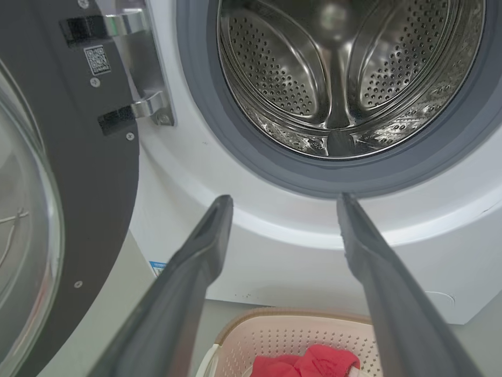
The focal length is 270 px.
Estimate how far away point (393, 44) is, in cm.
57.7
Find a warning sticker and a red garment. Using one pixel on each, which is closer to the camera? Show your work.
Warning sticker: at (97, 60), depth ≈ 21.1 cm
Red garment: at (315, 370), depth ≈ 39.2 cm
Depths: 21.1 < 39.2
Closer to the camera: warning sticker
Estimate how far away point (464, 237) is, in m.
0.354
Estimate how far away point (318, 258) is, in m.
0.413
